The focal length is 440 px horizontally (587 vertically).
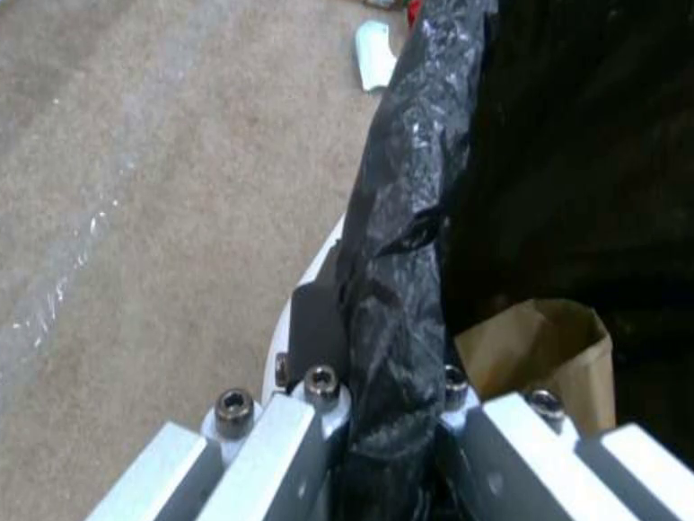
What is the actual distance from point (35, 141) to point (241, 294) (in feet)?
0.987

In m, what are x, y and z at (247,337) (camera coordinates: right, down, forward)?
(-0.113, 0.065, 0.489)

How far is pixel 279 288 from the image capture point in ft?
1.733

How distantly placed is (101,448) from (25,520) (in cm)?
7.2

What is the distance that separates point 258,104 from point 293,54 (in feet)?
0.373

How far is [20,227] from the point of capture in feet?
1.537

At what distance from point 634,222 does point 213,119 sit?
53.1cm

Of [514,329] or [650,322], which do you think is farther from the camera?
[514,329]

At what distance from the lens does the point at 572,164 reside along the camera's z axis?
22.0 centimetres

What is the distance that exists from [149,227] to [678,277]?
1.624 feet

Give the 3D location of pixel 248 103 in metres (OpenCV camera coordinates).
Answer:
(-0.147, -0.174, 0.646)

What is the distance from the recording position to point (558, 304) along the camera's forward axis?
0.842 feet

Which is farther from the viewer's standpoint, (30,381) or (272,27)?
(272,27)

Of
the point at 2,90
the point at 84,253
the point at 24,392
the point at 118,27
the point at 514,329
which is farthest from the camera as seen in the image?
the point at 118,27

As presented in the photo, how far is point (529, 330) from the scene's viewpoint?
26.6cm

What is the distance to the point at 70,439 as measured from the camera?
0.394m

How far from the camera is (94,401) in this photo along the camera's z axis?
415 mm

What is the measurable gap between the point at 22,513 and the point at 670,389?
1.584ft

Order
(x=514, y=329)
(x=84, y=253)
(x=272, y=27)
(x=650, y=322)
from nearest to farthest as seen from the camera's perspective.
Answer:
1. (x=650, y=322)
2. (x=514, y=329)
3. (x=84, y=253)
4. (x=272, y=27)

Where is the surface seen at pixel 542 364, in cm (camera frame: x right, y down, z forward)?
(11.4, 4.6, 26.3)

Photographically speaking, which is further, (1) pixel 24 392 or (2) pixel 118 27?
(2) pixel 118 27

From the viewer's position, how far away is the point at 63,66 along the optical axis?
0.583m

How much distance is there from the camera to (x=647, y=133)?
20.5cm
